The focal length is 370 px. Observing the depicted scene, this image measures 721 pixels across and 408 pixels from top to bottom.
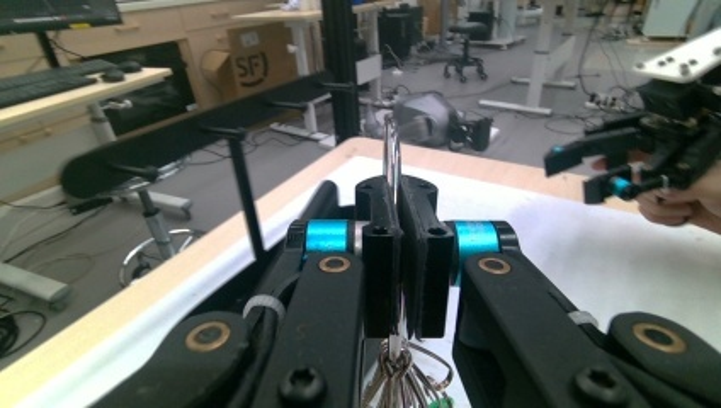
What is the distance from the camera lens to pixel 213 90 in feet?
8.59

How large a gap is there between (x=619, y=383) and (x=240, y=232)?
1.586ft

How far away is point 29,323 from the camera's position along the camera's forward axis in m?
1.19

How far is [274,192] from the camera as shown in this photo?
556mm

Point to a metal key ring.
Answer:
(391, 153)

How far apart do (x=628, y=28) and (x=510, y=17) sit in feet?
4.38

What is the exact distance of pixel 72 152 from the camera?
152.1 centimetres

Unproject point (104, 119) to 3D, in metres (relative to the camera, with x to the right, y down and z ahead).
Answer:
(-1.099, -0.361, 1.571)

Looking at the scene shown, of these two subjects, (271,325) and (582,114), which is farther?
(582,114)

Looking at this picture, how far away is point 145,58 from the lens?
2231 millimetres

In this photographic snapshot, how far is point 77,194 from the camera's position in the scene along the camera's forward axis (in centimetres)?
19.9

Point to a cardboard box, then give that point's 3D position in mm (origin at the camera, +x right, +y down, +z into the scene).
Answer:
(255, 58), at (-675, -937, 2373)

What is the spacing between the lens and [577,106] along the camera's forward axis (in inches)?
100.49

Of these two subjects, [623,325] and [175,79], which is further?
[175,79]

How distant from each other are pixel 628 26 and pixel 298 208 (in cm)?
533.6

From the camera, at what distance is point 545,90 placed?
2854 millimetres

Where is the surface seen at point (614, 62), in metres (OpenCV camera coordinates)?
(2.287, -1.277, 3.294)

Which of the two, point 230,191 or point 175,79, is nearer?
point 230,191

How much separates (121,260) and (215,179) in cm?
68.0
